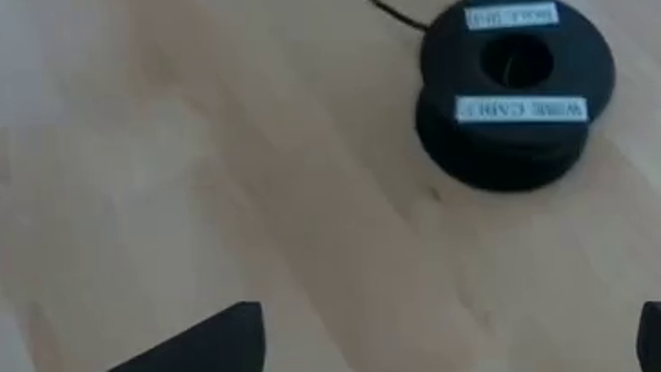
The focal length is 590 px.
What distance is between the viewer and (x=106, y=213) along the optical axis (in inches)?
8.74

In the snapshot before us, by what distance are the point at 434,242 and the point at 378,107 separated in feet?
0.20

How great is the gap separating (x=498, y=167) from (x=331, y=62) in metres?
0.09

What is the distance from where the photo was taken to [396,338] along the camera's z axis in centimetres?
19.0

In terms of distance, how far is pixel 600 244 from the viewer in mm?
199

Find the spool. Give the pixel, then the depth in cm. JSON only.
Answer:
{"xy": [516, 89], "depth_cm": 19.4}

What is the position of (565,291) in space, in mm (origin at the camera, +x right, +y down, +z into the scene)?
(80, 36, 192)

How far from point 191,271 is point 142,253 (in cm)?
1.9

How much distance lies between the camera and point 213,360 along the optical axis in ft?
0.27

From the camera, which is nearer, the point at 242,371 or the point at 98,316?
the point at 242,371

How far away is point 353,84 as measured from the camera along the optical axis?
242mm

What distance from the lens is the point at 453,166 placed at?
215 millimetres

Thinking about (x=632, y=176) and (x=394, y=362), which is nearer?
(x=394, y=362)

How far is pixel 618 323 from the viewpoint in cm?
18.5

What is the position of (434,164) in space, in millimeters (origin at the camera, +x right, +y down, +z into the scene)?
(40, -8, 221)

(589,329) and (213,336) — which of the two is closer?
(213,336)

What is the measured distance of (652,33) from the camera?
24.3 cm

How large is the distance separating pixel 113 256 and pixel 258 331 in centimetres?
12.7
